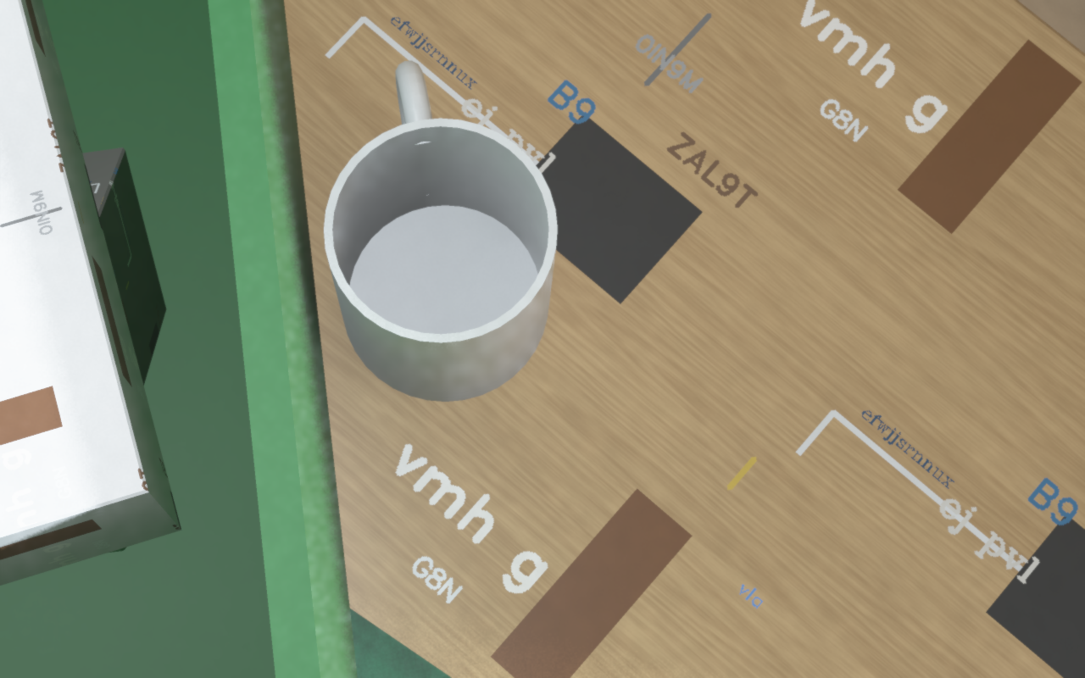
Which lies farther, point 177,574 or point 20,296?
point 177,574

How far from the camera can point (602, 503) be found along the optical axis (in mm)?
836

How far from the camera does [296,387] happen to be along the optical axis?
64.7 centimetres

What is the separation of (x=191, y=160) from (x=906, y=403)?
29.6 centimetres

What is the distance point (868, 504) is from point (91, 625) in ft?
0.978

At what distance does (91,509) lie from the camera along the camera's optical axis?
62.9 cm

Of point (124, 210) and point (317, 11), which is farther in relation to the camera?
point (317, 11)

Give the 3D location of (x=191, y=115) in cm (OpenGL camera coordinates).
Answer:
(-13.9, 8.8, -86.3)

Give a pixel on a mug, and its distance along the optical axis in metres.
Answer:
(441, 252), 0.854 metres

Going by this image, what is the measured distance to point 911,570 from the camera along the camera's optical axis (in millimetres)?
833

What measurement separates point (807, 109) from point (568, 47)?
3.92 inches

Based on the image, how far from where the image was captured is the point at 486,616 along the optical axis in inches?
32.47

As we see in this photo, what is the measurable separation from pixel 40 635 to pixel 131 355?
176mm

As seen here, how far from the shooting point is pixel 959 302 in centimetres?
85.9

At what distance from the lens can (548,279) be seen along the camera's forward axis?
768mm

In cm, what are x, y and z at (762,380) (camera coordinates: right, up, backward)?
(8.6, -1.6, -84.9)

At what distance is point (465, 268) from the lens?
2.796 ft

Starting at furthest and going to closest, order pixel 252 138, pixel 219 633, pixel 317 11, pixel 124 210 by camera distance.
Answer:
pixel 317 11
pixel 219 633
pixel 124 210
pixel 252 138
